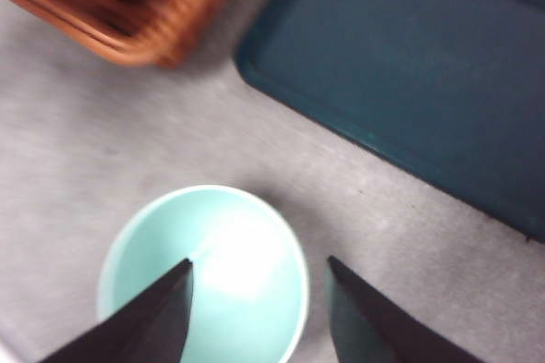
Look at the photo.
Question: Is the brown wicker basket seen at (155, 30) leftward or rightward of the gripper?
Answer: Left

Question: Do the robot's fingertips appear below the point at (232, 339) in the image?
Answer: No

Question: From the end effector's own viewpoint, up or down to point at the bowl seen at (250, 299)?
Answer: Down

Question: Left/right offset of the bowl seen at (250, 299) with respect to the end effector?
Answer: Left 0.005 m

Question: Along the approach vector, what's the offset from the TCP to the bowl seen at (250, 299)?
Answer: 0.124 m

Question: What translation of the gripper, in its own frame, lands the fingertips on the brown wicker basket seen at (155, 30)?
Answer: Left 0.069 m, up 0.059 m, forward 0.194 m

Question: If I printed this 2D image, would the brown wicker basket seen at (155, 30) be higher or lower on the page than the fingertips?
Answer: Higher

